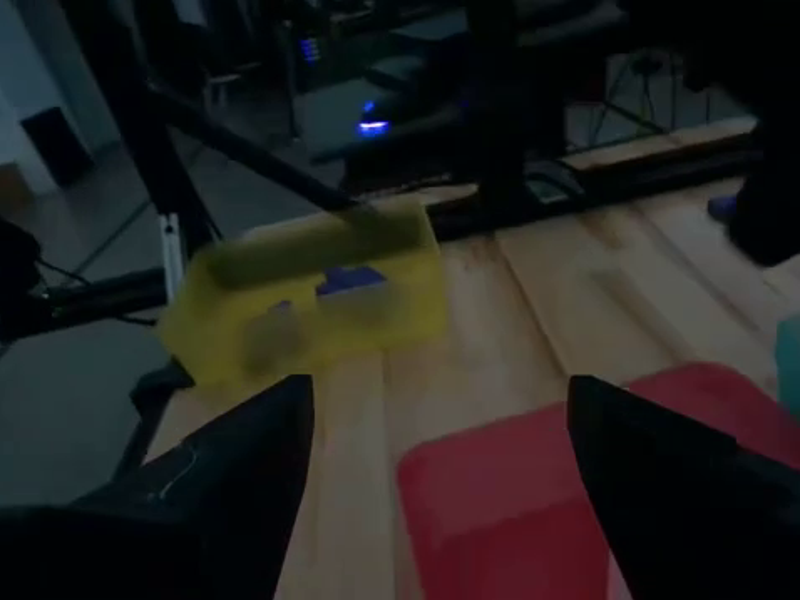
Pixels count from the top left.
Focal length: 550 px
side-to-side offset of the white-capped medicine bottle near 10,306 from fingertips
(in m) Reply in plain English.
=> I can't answer that: there isn't a white-capped medicine bottle in the photo.
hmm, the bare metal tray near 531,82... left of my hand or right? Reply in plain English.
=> I can't tell, because I don't see any bare metal tray.
